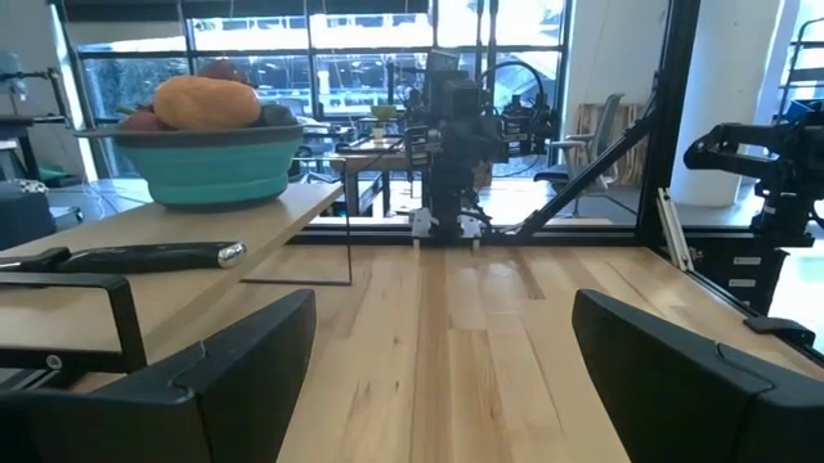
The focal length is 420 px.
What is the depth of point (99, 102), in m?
3.848
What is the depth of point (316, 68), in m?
3.629
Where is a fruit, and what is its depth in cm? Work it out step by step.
Position in the image: (201, 103)
Edge pixels: (153, 103), (259, 103)
Apparent span = 259 − 153 = 106 px
Physical span ≈ 9.0 cm
Distance from the camera = focal length × physical span ÷ apparent span = 420 × 9.0 ÷ 106 = 35.7 cm
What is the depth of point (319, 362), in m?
0.423
